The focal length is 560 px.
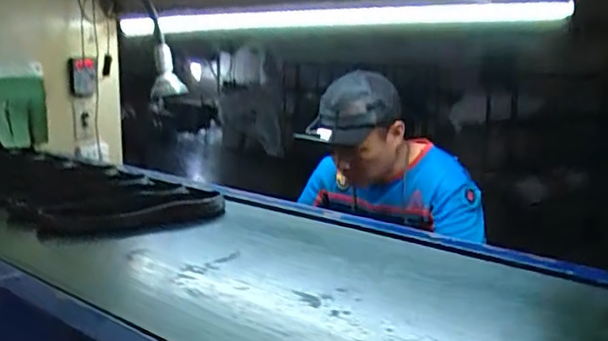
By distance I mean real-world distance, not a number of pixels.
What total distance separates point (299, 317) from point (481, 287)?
221 millimetres

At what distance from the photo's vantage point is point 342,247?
75.2cm

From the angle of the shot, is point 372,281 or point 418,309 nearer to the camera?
point 418,309

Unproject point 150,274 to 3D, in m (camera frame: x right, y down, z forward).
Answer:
(-0.183, 0.124, 0.672)

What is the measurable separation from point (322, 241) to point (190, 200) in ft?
0.79

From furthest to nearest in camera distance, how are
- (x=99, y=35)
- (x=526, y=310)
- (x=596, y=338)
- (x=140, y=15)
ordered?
(x=99, y=35) → (x=140, y=15) → (x=526, y=310) → (x=596, y=338)

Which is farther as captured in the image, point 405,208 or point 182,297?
point 405,208

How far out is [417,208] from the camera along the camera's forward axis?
50.89 inches

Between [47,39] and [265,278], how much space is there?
1079 millimetres

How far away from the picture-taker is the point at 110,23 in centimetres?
151.9

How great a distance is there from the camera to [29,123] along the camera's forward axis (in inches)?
55.09

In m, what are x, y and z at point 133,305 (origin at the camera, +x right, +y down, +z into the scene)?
(-0.173, 0.137, 0.574)

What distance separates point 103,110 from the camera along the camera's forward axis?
1.51m

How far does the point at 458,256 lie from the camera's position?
73.0 centimetres

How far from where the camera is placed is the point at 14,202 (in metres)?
0.92

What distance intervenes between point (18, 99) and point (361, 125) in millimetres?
848

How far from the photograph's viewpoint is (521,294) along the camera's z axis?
620 millimetres

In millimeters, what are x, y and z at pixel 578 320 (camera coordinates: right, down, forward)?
(273, 150, 562)

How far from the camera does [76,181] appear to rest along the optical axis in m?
1.14

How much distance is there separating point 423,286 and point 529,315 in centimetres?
11.5

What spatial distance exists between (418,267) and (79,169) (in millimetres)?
800

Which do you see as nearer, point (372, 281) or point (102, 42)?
point (372, 281)

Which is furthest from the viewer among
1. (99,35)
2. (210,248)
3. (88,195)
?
(99,35)
